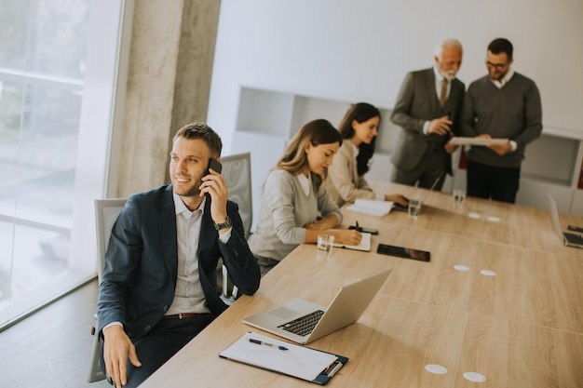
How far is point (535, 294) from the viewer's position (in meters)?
3.42

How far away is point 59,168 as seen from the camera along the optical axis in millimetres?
4637

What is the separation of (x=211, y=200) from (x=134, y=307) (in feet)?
1.60

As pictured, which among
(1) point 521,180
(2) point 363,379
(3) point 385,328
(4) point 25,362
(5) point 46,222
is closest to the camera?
(2) point 363,379

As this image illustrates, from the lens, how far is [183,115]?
5.02 meters

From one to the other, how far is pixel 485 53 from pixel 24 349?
4.85 m

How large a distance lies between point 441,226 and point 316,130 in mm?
1312

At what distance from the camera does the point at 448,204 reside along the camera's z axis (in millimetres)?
5449

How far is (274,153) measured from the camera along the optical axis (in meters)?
7.07

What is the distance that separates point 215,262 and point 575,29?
16.5 feet

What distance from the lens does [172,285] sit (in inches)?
106

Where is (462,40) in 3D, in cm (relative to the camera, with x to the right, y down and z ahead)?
(160, -144, 680)

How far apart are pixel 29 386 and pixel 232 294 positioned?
105 centimetres

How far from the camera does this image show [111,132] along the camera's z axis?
15.7ft

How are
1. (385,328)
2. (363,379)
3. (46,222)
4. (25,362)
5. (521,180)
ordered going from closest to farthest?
(363,379) → (385,328) → (25,362) → (46,222) → (521,180)

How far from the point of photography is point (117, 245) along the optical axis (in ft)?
8.73

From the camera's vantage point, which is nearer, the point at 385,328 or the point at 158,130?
the point at 385,328

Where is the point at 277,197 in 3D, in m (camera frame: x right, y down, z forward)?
(-0.07, 0.02, 3.77)

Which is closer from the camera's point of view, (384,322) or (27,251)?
(384,322)

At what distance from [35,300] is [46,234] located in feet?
1.39

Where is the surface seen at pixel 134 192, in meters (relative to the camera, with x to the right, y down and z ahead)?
(-1.07, -0.01, 4.96)

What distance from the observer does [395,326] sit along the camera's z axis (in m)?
2.70

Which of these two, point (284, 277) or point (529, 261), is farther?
point (529, 261)
